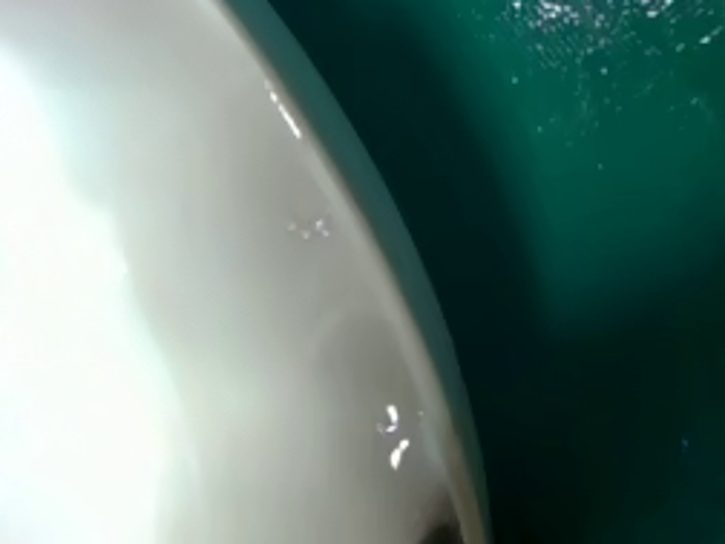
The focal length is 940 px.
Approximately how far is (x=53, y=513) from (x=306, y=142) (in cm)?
6.1

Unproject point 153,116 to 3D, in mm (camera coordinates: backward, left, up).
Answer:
(-88, 19, 14)

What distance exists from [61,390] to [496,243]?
0.05m

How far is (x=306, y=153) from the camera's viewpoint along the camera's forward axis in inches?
3.25

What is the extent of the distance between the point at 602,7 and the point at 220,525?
0.07 meters

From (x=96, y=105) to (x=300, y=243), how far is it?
2.3 cm

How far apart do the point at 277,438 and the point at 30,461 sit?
0.113ft

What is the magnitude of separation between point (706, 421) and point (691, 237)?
1.9cm

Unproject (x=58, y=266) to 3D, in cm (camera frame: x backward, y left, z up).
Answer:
(-10.0, 3.0, 0.1)

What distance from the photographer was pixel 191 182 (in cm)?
8.9

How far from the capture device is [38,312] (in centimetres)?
10.4

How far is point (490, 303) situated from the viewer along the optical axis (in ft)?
0.29

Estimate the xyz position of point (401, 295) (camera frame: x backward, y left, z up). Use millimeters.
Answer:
(-85, -4, -2)

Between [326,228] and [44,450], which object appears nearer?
[326,228]

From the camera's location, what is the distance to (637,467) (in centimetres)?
8.9

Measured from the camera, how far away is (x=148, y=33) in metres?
0.09

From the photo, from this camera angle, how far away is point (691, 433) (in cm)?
8.5

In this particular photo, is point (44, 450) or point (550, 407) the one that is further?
point (44, 450)

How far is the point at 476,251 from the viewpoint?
86mm

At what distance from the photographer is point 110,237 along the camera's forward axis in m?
0.10
